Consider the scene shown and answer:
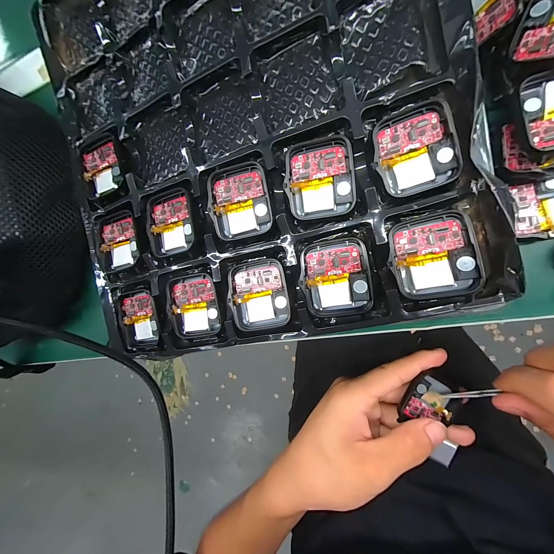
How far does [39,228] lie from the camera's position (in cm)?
20.3

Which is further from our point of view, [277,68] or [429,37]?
[277,68]

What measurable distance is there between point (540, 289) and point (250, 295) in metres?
0.18

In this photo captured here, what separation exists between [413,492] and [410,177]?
0.30 m

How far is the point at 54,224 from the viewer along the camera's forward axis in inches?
8.39

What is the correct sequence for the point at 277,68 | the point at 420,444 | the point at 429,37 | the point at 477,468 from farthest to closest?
the point at 477,468 > the point at 420,444 > the point at 277,68 > the point at 429,37

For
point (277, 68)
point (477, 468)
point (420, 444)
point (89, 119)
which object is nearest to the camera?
point (277, 68)

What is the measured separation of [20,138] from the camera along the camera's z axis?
20.6cm

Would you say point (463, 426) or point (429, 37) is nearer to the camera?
point (429, 37)

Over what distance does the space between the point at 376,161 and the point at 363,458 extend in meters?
0.19

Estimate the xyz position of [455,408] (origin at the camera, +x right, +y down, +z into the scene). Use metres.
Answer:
(0.194, 0.143, 0.254)

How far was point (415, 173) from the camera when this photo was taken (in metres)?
0.12

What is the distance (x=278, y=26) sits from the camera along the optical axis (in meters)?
0.14

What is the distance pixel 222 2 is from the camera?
14.4 centimetres

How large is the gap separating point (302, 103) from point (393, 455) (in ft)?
0.76

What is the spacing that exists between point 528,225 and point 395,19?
0.455ft

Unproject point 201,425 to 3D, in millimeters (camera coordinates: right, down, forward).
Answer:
(-319, 626, 985)

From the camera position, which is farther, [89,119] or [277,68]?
[89,119]

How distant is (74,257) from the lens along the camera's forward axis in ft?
0.75

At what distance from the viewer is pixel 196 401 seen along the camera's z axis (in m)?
0.98

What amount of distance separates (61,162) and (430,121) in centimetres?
30.3

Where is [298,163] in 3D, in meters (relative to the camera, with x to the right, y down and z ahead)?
(0.012, -0.065, 0.133)

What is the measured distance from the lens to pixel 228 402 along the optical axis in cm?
94.8
